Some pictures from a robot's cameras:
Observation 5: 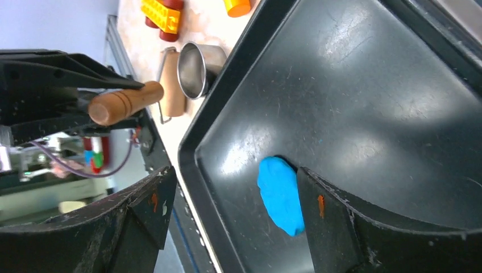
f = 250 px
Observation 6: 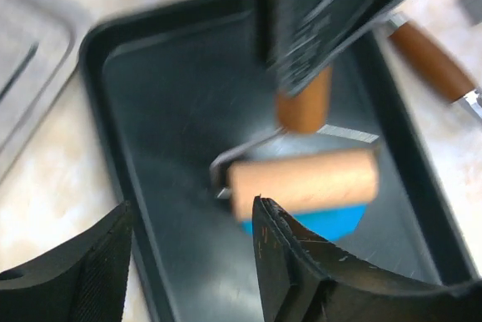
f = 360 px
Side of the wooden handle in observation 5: left.
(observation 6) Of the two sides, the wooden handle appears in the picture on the right.
